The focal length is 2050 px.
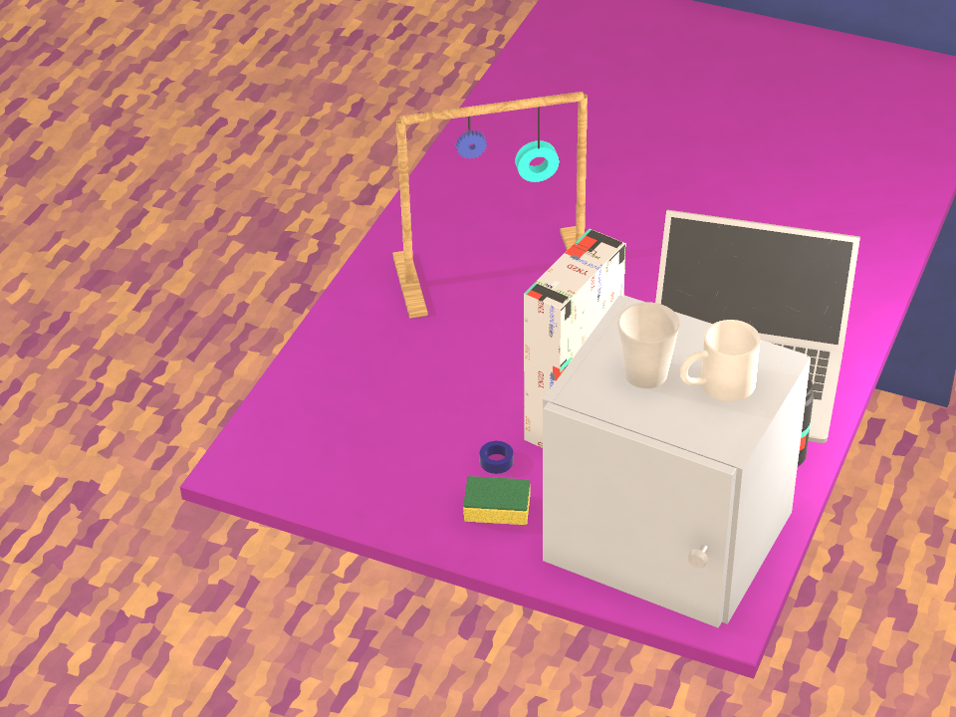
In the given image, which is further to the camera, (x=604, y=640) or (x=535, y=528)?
(x=604, y=640)

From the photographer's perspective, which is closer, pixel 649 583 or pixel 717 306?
pixel 649 583

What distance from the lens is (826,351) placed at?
10.542 feet

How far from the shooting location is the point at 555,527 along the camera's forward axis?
2854 mm

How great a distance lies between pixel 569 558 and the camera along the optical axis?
2.881m

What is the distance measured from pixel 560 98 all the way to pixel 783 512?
0.735m

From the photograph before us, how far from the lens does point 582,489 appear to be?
2.775 m

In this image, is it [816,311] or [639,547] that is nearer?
[639,547]

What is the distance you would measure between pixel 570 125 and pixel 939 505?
1162mm

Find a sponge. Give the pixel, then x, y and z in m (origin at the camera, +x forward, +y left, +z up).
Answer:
(497, 500), at (2.957, -0.028, -0.205)

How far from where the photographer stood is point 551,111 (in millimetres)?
3719

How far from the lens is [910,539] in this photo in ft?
13.468

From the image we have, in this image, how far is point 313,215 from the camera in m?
4.908

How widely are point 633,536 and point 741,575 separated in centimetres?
16.1

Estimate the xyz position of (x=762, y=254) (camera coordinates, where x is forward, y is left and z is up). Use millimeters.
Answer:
(3198, -443, 162)

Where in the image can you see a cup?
[647, 343]

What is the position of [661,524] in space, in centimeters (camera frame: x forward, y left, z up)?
(274.0, -24.6, -22.2)

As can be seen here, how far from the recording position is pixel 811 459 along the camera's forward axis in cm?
305.6

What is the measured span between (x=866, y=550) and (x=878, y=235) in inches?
34.65
